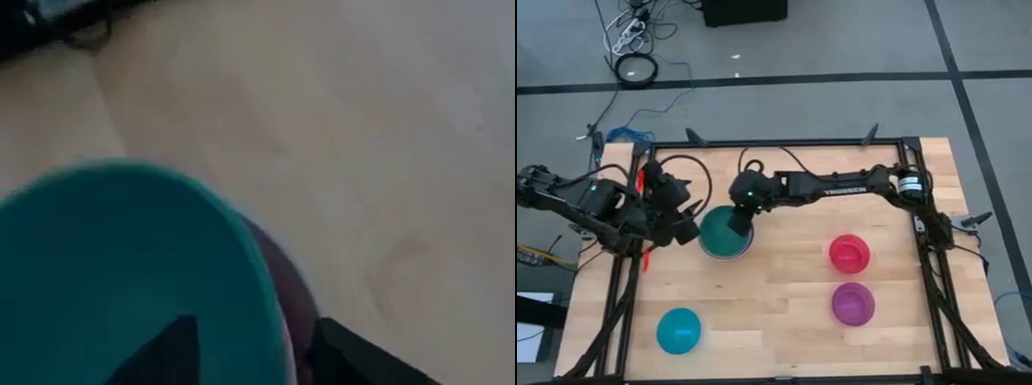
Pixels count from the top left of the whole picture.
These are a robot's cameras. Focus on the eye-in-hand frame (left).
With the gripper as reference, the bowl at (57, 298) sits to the left.
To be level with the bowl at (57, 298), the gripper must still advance 9cm.
